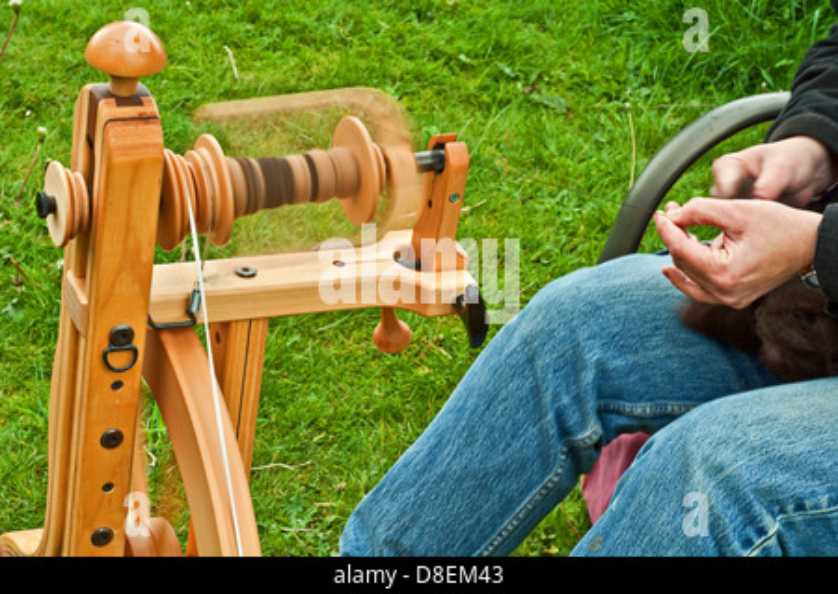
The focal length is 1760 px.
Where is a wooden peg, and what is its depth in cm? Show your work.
Position in the image: (125, 54)
Opposite edges: (88, 45), (164, 64)
Size in pixels = √((164 − 88)² + (64 − 45)²) = 78 px
Physical size ≈ 5.0 cm
Distance from the camera = focal length × physical size ÷ size in pixels = 1760 × 5.0 ÷ 78 = 112.8 cm
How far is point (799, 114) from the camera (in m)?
1.41
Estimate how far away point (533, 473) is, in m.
1.36
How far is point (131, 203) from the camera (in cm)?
113.9
